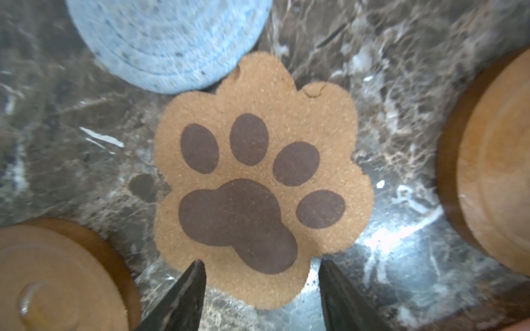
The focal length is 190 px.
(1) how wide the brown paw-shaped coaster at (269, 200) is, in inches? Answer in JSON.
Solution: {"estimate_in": 4.7}
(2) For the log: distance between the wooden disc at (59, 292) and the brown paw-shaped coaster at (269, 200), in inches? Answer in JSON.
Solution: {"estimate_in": 5.3}
